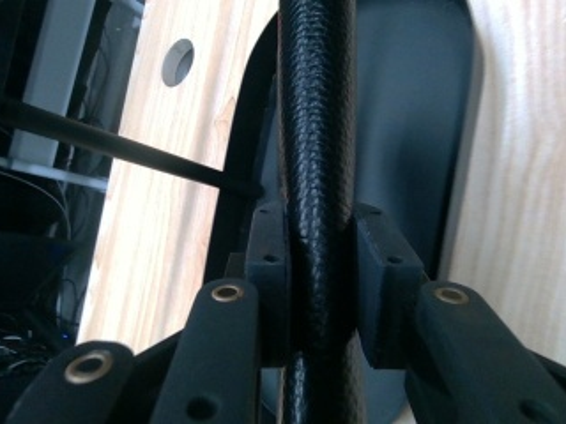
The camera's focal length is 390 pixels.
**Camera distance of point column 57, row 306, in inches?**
roughly 63.6in

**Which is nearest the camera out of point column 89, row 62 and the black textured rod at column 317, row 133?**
the black textured rod at column 317, row 133

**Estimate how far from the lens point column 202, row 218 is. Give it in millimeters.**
roughly 328mm

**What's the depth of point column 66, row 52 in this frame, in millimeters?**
roughly 1381mm

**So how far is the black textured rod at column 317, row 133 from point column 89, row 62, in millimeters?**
roughly 1669mm

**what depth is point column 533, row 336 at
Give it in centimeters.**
roughly 18.1cm

